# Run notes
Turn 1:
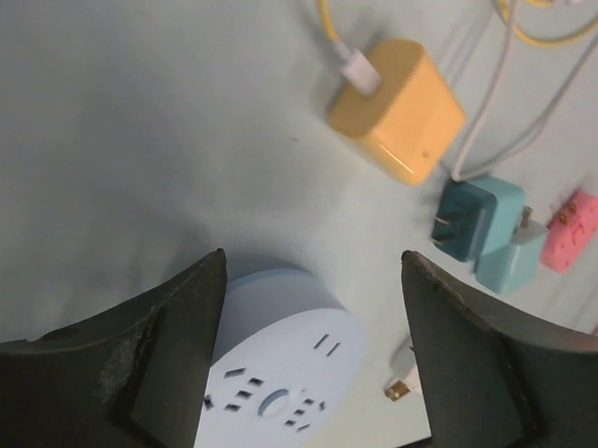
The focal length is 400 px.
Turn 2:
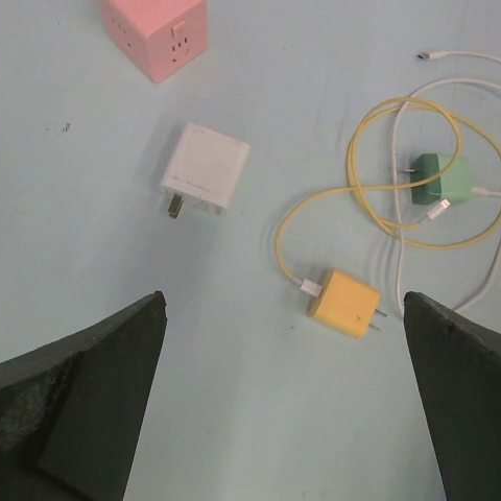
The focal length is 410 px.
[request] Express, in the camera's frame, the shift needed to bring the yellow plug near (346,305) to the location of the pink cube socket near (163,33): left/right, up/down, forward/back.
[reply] left: 13.6 cm / up: 20.1 cm / back: 1.0 cm
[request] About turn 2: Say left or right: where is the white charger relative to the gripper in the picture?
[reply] left
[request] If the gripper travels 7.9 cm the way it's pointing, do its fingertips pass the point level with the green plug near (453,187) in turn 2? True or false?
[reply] false
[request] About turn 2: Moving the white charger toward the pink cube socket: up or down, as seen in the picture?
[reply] up
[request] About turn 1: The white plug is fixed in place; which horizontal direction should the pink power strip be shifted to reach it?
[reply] left
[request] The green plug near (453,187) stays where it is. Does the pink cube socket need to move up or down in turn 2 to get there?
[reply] down
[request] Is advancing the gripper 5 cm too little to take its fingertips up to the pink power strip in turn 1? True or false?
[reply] true
